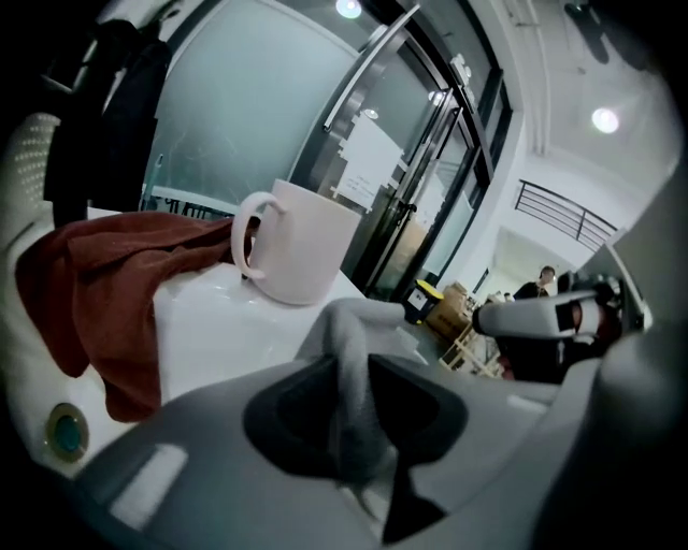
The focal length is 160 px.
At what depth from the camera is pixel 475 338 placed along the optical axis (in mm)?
1338

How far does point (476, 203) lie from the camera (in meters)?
2.201

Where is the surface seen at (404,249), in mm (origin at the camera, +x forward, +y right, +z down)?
(1706, 612, -272)

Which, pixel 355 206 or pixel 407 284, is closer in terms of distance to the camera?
pixel 355 206

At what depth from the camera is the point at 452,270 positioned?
8.081 ft

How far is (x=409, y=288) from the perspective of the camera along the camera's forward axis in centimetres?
207.1

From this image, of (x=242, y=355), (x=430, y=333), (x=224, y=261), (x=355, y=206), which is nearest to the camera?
(x=242, y=355)

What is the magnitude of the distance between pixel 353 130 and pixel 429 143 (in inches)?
29.06

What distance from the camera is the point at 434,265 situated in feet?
7.848

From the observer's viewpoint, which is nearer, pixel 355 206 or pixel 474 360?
pixel 355 206

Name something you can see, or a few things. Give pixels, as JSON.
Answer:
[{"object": "grey towel", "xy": [354, 404]}]

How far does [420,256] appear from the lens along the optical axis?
1903 millimetres

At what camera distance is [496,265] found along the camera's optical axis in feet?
14.340

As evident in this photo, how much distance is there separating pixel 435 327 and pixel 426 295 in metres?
0.589

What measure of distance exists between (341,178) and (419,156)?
0.720m

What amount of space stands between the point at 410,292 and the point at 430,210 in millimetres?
1128

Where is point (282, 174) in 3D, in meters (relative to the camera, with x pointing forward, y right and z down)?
(0.786, -0.372, -0.562)

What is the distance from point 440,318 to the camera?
7.016 ft
